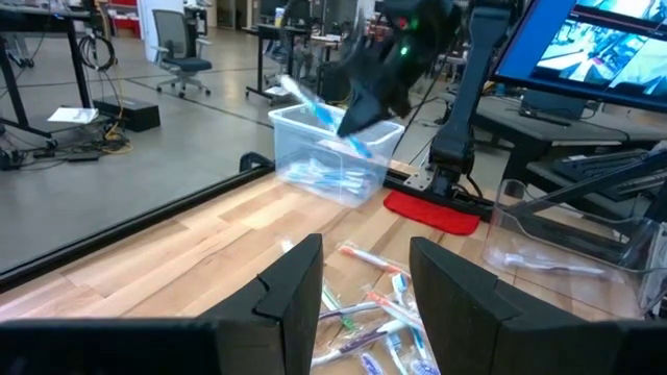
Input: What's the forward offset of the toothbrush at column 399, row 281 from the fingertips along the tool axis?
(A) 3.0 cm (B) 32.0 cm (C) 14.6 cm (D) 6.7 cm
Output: (B)
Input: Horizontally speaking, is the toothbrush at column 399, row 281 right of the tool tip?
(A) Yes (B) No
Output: (A)
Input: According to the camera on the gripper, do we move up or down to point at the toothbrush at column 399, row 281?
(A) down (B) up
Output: (A)
